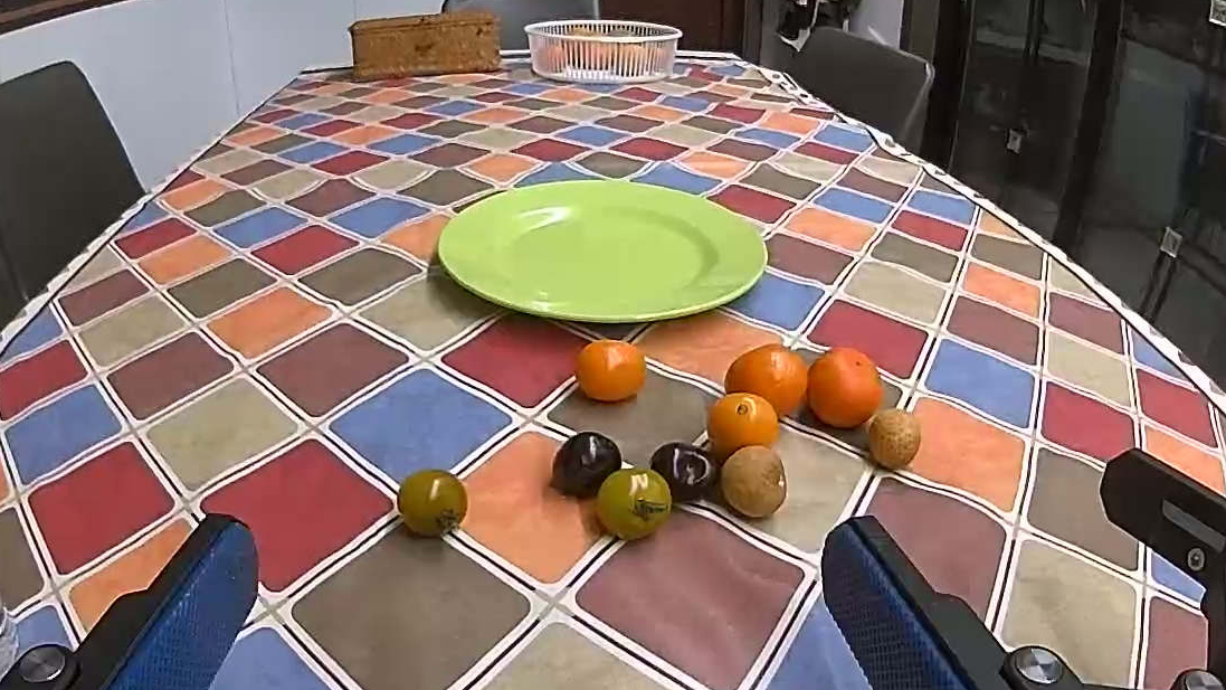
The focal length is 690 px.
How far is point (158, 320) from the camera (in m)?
0.416
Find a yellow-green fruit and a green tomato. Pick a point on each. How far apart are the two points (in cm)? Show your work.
Yellow-green fruit: pixel (433, 501), depth: about 25.5 cm
Green tomato: pixel (631, 501), depth: about 25.1 cm
Difference in the image plane: about 7.5 cm
Depth difference = 25.5 - 25.1 = 0.4 cm
Straight-line distance = sqrt(difference in the image plane^2 + depth difference^2) = sqrt(7.5^2 + 0.4^2) = 7.5 cm
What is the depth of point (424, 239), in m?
0.510
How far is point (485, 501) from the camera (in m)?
0.282
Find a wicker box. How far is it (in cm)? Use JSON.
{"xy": [457, 41], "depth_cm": 108.7}
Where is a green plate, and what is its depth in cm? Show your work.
Position in the image: (562, 248)
Edges: (438, 245), (765, 256)
Size in pixels = sqrt((765 - 438)^2 + (256 - 245)^2) = 327 px
Physical size: about 21.8 cm
Depth = focal length * physical size / size in pixels = 690 * 21.8 / 327 = 46.0 cm
